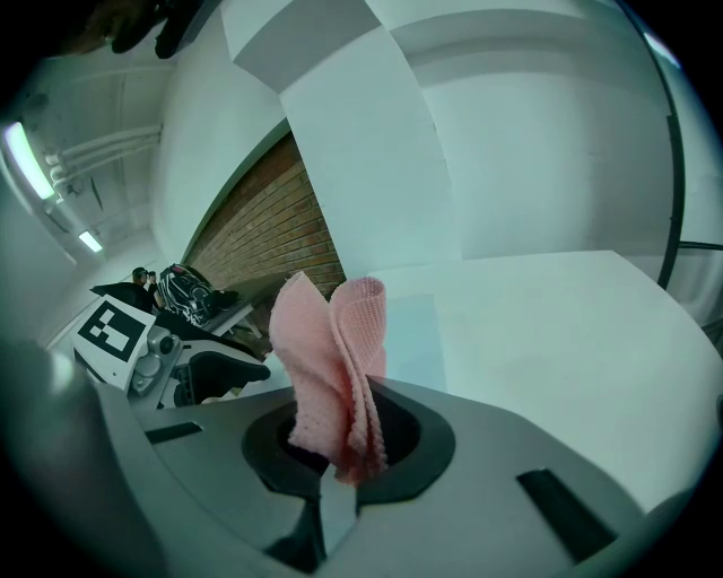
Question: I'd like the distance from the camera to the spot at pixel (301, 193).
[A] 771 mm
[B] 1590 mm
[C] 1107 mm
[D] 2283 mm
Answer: A

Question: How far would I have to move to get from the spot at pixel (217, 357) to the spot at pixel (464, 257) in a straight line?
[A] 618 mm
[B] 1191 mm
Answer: A

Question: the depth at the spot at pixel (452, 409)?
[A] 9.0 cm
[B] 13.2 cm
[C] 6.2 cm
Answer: C

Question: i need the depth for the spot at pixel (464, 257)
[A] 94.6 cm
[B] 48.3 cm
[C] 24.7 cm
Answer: B

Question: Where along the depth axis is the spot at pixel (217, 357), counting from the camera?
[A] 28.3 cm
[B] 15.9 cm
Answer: B

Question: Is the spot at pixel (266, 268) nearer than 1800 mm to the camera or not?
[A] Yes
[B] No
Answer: A

